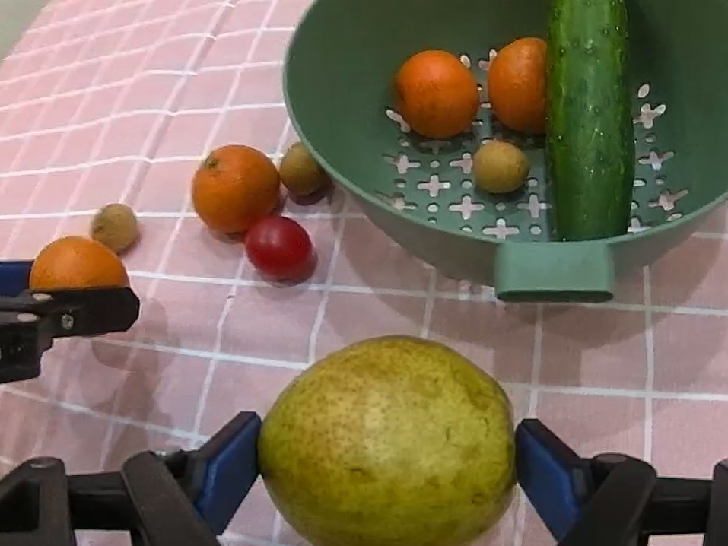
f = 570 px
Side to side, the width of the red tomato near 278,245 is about 31 millimeters.
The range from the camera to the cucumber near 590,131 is 209 millimeters.
